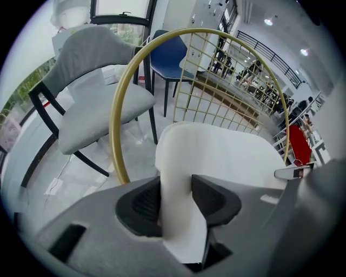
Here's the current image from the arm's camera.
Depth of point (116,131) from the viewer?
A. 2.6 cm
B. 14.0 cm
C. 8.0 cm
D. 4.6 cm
C.

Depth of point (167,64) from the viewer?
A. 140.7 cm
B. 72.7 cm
B.

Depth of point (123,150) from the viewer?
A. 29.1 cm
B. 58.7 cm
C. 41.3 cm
B.

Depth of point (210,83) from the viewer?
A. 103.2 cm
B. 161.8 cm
B.

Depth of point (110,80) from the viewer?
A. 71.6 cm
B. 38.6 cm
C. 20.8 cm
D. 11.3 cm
A.

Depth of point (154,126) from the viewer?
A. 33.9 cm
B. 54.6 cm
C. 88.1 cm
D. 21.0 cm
B.

